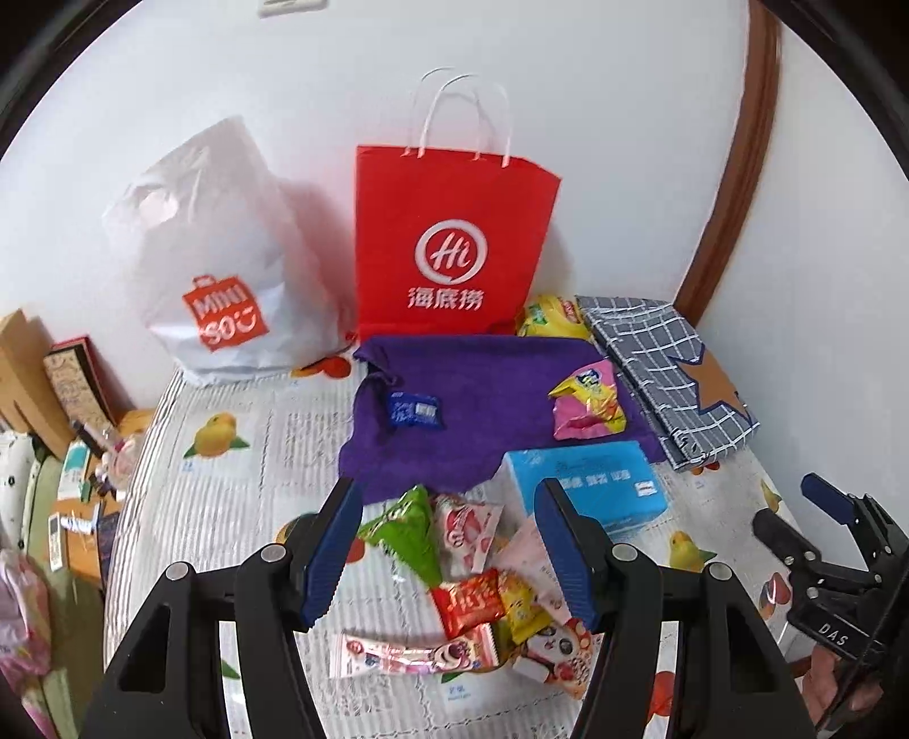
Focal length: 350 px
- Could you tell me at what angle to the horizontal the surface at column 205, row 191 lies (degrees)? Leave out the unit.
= 83
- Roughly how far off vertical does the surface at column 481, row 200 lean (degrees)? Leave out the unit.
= 4
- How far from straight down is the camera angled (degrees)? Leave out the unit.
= 51
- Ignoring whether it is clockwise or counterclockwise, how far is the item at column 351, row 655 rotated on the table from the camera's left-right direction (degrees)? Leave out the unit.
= 8
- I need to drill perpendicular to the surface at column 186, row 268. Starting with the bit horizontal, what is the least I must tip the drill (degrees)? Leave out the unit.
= 18
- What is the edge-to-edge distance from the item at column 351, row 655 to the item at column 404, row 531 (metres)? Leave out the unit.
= 0.042
